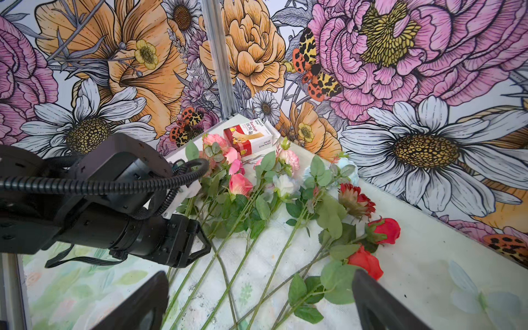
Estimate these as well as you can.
Q1. How far must the end effector travel sideways and vertically to aim directly at the stem near 261,300?
A1. 0.002m to the right and 0.251m down, roughly.

Q2. What is the depth gap between the gripper fingertips and the stem near 261,300, along the approach direction only?
A2. Still 0.138m.

